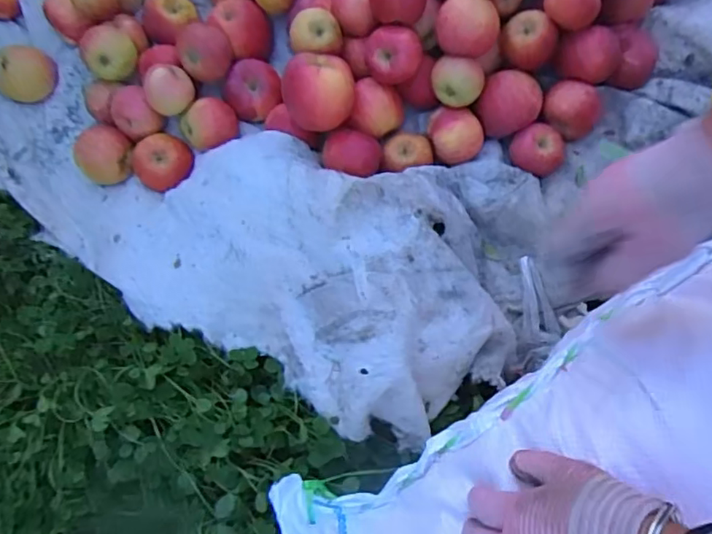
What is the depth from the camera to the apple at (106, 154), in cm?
71.6
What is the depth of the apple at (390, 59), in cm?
68.0
